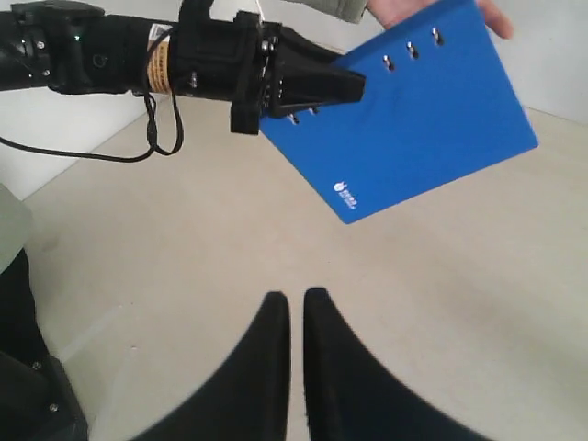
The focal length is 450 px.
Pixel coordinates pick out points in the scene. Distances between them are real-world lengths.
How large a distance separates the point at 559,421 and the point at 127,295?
0.522 metres

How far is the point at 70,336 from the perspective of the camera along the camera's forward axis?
60.9 centimetres

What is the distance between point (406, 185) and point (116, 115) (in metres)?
0.689

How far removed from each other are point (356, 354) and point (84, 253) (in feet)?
2.334

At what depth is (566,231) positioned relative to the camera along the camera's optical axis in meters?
0.529

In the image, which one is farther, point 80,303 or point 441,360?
point 80,303

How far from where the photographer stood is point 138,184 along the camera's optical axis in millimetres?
791

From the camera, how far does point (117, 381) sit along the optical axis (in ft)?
1.789

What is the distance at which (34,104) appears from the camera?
0.780 meters

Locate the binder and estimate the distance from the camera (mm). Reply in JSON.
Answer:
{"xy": [433, 118], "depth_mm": 345}

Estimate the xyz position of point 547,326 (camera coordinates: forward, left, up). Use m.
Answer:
(0.463, -0.258, -0.126)

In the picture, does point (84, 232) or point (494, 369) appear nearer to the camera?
point (494, 369)

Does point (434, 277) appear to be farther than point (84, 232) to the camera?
No

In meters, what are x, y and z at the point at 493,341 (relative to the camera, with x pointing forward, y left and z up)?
(0.466, -0.205, -0.142)

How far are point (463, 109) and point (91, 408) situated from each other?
51.2 centimetres

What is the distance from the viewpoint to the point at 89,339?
0.597 m

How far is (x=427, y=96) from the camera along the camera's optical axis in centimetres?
33.3

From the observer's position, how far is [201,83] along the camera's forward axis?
34.0cm
